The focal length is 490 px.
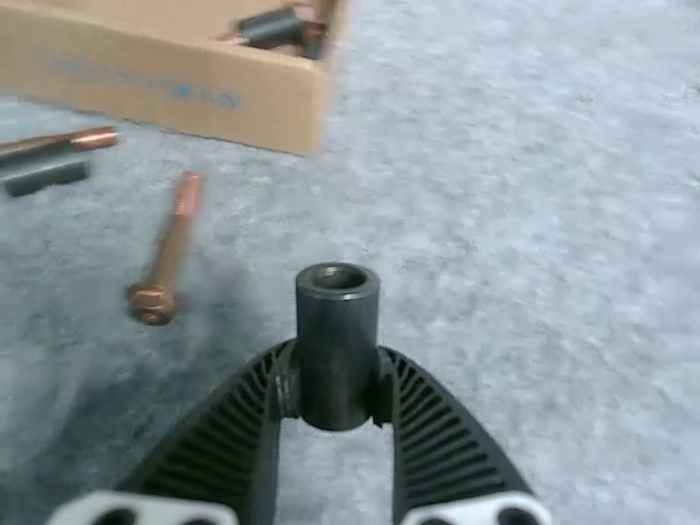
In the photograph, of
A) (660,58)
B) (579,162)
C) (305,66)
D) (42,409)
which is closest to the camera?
(42,409)

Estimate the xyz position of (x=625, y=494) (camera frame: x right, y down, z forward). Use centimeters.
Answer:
(9.1, 8.0, 17.1)

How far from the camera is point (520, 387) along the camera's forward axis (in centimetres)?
18.8

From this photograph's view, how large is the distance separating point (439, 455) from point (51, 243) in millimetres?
182

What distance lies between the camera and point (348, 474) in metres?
0.165

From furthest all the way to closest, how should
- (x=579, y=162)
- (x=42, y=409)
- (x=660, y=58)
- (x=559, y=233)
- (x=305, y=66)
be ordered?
(x=660, y=58)
(x=579, y=162)
(x=559, y=233)
(x=305, y=66)
(x=42, y=409)

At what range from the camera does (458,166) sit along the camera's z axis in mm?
247

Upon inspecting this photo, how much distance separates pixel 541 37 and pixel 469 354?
232mm

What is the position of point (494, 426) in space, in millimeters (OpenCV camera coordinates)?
(48, 59, 179)

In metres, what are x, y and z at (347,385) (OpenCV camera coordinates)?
(-0.004, 0.028, 0.113)

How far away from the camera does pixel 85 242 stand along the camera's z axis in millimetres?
201

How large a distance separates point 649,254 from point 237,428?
0.692ft

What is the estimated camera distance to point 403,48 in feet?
0.971

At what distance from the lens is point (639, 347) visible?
0.203 meters

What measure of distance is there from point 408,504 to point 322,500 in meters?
0.092

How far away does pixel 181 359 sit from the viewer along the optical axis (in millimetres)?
179

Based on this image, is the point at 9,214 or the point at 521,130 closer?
the point at 9,214

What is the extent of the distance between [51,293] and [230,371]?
0.076 m

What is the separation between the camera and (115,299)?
0.621ft

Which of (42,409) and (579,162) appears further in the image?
(579,162)

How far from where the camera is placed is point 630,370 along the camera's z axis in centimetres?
19.7

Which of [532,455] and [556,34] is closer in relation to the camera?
[532,455]

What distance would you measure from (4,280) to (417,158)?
0.184 meters
